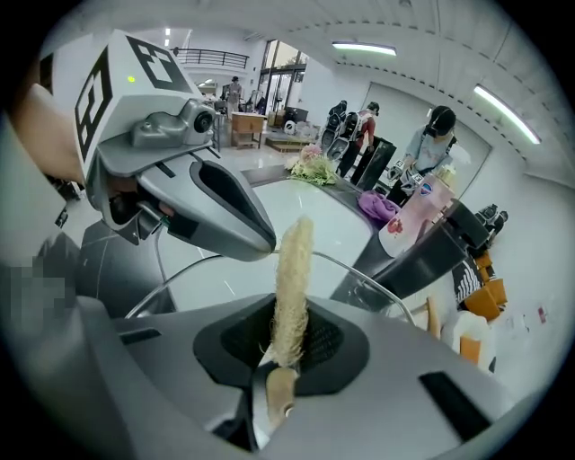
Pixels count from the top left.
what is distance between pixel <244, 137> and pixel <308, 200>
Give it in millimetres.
That's roughly 3354 millimetres.
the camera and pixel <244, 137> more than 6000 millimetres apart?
no
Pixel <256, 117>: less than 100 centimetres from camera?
no
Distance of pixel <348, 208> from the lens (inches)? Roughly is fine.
I'd say 15 inches.
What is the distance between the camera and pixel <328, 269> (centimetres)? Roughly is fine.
It's roughly 22 centimetres from the lens.
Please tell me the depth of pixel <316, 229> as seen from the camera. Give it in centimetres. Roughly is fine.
It's roughly 29 centimetres from the lens.
